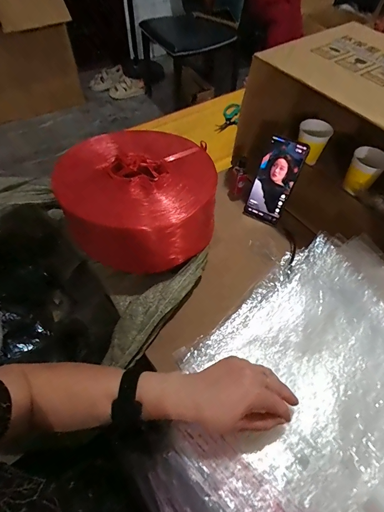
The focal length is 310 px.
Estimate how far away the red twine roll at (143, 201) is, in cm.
56.9
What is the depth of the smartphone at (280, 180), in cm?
59.6
